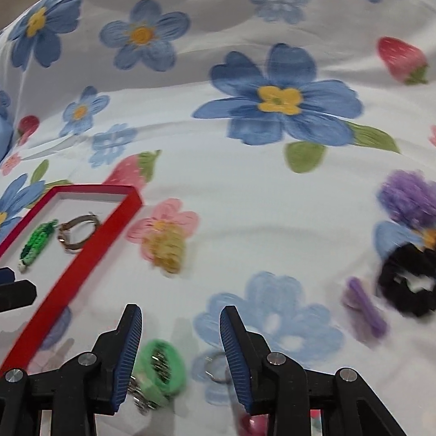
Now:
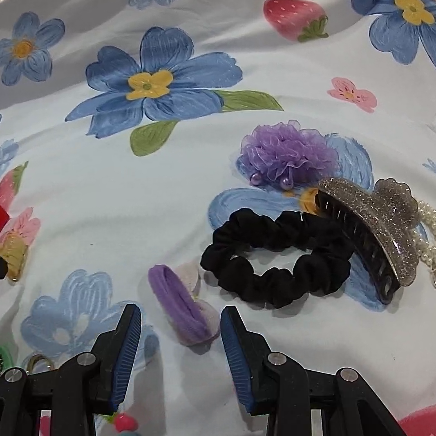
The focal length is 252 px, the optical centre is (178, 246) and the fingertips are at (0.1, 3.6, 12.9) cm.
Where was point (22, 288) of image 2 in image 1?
[187, 282]
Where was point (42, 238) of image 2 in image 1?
[206, 233]
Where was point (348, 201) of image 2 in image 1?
out of view
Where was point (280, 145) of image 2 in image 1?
[417, 193]
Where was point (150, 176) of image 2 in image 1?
[315, 195]
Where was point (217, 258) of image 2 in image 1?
[390, 277]
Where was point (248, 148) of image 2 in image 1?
[388, 187]
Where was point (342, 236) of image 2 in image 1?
out of view
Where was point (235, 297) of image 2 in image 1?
[393, 307]
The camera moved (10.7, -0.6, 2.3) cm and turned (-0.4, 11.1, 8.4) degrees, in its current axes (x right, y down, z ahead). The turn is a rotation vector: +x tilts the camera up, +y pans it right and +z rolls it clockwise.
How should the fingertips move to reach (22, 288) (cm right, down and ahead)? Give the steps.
In image 1: (187, 282)
Lens distortion: too large to triangulate
Depth by eye: about 18.6 cm
Right of the camera: about -13.5 cm
Down from the camera: about 3.6 cm
From the fingertips = (right, down, depth) - fingertips = (-13.5, 3.6, 18.6) - (0.1, 3.6, 12.9) = (-13.6, 0.0, 5.7) cm
Between the fingers? no
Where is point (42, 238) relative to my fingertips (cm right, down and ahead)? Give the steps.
In image 1: (206, 233)
Lens distortion: too large to triangulate
Depth by eye: about 21.5 cm
Right of the camera: about -12.9 cm
Down from the camera: about -0.8 cm
From the fingertips = (right, down, depth) - fingertips = (-12.9, -0.8, 21.5) - (0.1, 3.6, 12.9) = (-13.0, -4.4, 8.6) cm
Between the fingers? no
